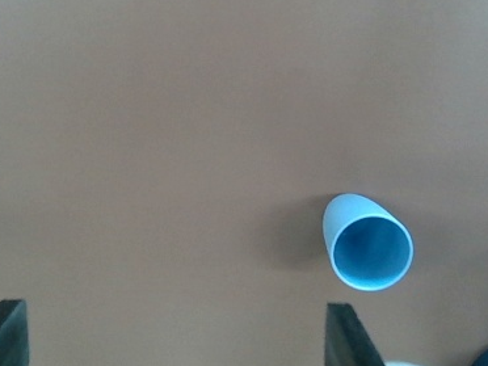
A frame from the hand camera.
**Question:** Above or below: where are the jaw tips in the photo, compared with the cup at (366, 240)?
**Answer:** In the photo, the jaw tips are below the cup at (366, 240).

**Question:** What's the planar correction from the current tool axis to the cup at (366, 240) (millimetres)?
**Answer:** Move 183 mm right and 108 mm down.

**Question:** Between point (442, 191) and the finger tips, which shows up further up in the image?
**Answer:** In the image, point (442, 191) appears further up.

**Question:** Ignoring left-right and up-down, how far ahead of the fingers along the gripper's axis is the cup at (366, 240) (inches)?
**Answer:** I'd say 15.2 in.

